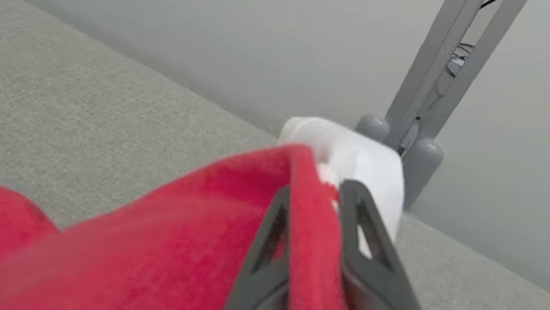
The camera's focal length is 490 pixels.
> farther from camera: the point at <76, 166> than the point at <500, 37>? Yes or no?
No.
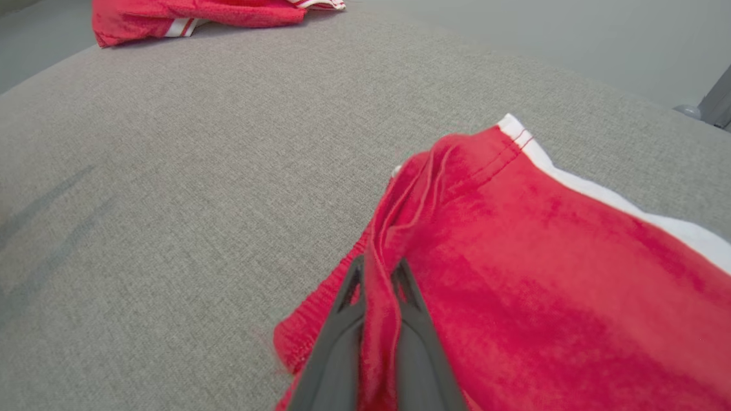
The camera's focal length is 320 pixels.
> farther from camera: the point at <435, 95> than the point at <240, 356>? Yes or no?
Yes.
